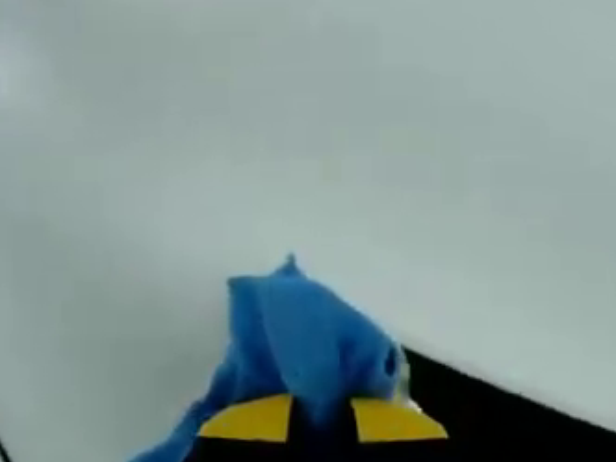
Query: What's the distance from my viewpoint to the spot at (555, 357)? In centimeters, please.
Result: Around 12.5 centimeters
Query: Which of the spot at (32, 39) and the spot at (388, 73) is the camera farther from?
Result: The spot at (32, 39)
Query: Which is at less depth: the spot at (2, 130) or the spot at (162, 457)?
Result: The spot at (162, 457)
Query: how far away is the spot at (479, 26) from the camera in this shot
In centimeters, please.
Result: Around 17.3 centimeters
